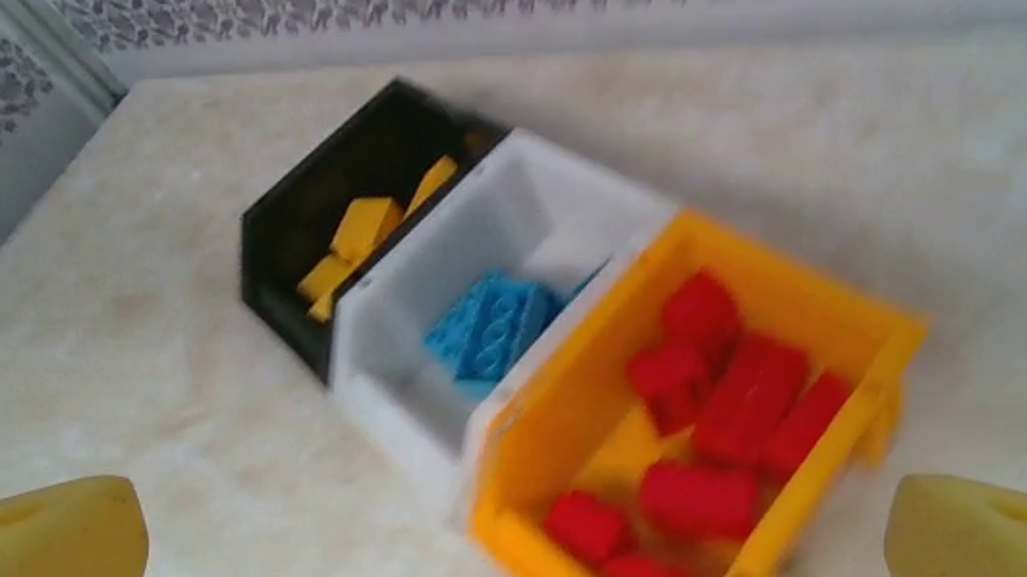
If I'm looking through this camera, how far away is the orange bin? It's 36cm away.
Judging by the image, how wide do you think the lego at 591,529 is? About 4cm across.
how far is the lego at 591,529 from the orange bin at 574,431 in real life Estimated: 5cm.
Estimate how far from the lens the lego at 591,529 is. Depth: 33cm.
